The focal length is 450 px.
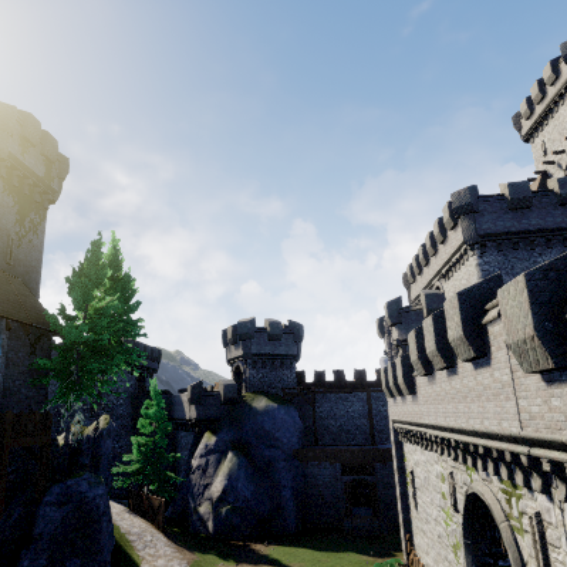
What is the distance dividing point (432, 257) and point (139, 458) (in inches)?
1196

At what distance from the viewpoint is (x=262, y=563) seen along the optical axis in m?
27.5

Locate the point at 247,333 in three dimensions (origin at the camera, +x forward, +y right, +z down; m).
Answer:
(42.72, -3.60, 4.77)

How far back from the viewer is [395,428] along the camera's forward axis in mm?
29648

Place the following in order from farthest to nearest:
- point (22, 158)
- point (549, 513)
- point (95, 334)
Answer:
point (22, 158) → point (95, 334) → point (549, 513)

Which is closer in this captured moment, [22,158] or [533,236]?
[22,158]

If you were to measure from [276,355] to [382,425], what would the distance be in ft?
39.1

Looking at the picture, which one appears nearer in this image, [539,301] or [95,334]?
[539,301]

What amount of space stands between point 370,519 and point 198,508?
13.2 metres

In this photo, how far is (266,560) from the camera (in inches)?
1100

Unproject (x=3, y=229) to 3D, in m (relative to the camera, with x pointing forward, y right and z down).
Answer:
(26.74, -17.76, -3.38)

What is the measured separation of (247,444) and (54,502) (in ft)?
66.1

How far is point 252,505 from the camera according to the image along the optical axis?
33744 mm

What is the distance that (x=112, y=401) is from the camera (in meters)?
50.6

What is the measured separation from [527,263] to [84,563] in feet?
103

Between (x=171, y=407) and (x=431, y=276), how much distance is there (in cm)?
3085

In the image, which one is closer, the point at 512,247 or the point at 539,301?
the point at 539,301

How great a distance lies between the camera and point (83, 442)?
2576cm

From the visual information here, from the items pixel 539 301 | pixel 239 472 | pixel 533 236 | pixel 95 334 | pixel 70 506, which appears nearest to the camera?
pixel 539 301

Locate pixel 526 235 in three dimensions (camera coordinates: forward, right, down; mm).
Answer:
(32605, 15782, -3124)

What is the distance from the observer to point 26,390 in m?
23.4

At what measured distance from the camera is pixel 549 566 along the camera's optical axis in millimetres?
11111

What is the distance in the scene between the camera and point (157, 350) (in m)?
60.1
